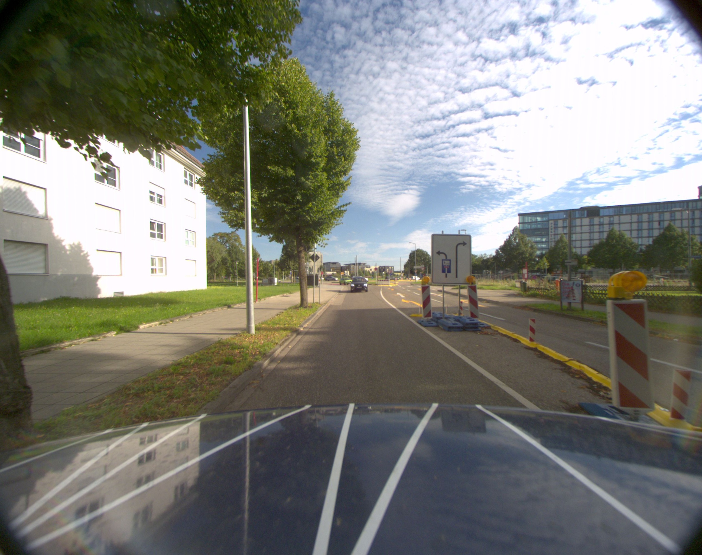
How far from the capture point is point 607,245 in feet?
195

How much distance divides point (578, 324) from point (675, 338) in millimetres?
2342

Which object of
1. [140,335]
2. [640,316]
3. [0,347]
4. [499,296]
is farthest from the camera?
[499,296]

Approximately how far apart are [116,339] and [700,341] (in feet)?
44.9

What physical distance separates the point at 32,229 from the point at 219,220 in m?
10.2

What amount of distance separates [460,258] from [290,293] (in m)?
17.2

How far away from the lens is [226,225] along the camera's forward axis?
9.25m

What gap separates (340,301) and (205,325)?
10.3 m

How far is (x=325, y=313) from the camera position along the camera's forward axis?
1185 cm

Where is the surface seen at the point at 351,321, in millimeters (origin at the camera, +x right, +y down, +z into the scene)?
(-31, 1615, 9746)

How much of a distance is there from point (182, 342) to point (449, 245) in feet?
25.9

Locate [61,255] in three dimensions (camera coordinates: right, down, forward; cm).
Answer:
(-1475, -124, 1249)

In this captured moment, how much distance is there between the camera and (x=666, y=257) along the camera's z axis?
5563 cm

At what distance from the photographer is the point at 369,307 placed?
551 inches

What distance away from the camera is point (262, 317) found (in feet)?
32.4

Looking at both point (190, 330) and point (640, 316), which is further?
point (640, 316)

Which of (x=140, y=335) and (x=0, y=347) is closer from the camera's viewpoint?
(x=0, y=347)

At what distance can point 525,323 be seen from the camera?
333 inches

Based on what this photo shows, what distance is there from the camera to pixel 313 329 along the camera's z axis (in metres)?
8.13

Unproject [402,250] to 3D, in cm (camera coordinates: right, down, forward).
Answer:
(161, -96, 796)

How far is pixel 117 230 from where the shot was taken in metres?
15.6

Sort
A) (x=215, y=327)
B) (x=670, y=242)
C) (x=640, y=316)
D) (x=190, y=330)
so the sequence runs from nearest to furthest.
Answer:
(x=190, y=330), (x=215, y=327), (x=640, y=316), (x=670, y=242)

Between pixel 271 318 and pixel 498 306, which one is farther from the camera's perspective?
pixel 498 306
